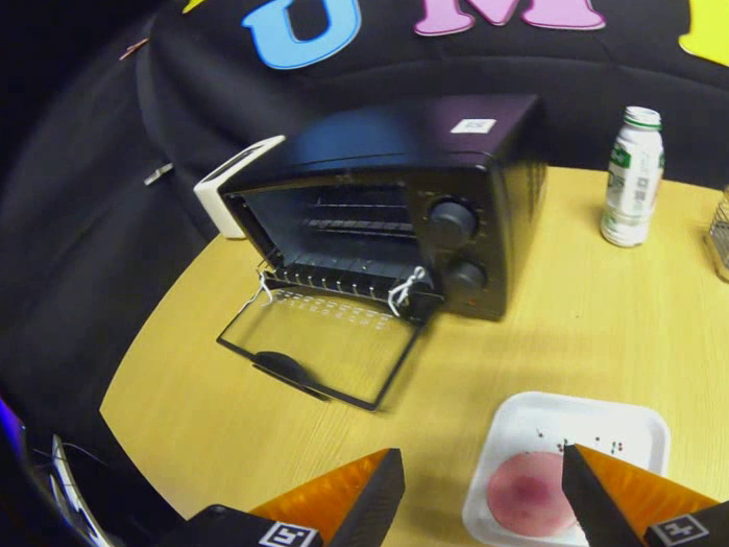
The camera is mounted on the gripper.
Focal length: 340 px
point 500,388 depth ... 0.271 meters
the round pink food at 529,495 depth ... 0.182 meters
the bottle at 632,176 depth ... 0.276 meters
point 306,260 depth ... 0.494 meters
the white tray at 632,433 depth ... 0.182 meters
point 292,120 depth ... 0.773 meters
